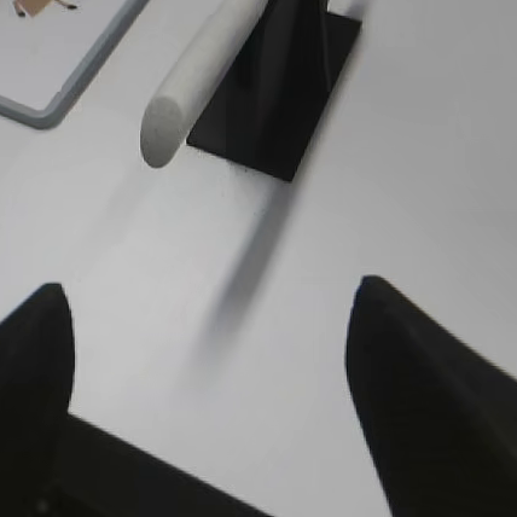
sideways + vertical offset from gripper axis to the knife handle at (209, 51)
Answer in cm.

right by 0.2 centimetres / up by 2.7 centimetres

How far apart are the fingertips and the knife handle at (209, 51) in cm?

16.5 centimetres

